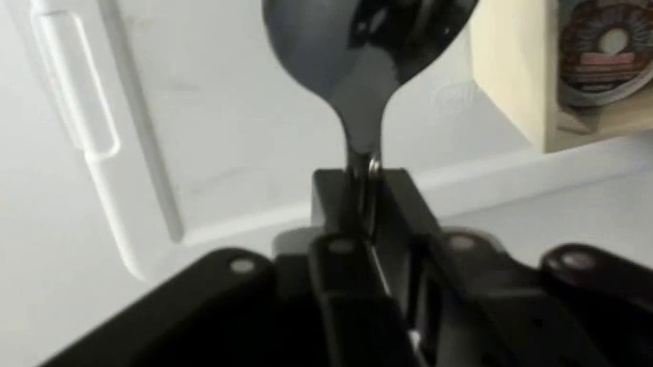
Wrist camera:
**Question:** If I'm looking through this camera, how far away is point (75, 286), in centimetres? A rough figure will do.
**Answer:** 45 centimetres

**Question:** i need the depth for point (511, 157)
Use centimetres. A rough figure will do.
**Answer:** 32 centimetres

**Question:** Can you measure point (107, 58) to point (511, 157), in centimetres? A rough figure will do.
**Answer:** 18 centimetres

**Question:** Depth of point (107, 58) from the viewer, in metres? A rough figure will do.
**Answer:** 0.25 metres

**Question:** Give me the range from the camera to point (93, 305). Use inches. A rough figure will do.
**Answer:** 18 inches

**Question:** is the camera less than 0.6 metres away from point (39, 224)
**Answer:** yes

